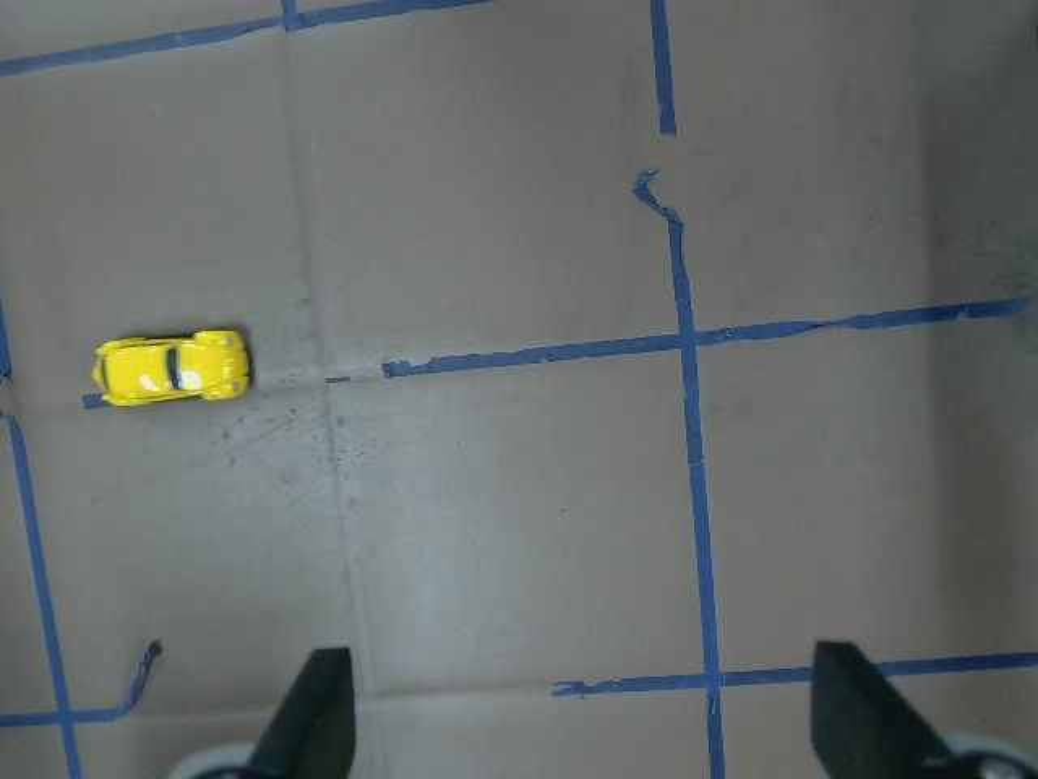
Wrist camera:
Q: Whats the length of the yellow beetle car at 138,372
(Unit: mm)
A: At full length, the yellow beetle car at 138,372 measures close to 108 millimetres.
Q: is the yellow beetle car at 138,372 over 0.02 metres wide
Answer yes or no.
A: Yes.
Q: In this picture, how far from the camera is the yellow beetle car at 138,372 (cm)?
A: Measured from the camera, the yellow beetle car at 138,372 is 51.4 centimetres away.
